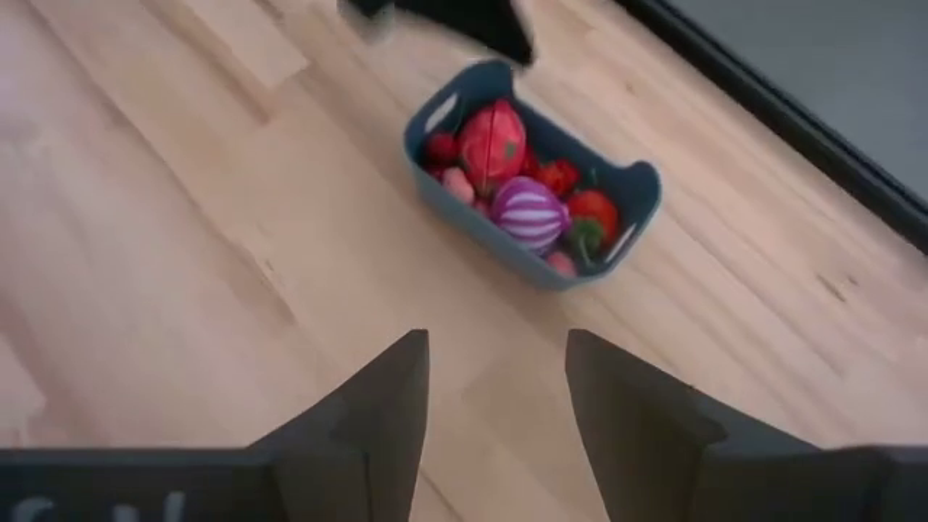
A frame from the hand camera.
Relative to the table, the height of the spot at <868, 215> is 0.0 centimetres.
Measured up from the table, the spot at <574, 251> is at 3.1 centimetres.
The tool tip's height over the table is 20.4 centimetres.
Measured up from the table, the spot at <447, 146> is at 3.6 centimetres.
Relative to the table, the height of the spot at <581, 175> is 2.1 centimetres.
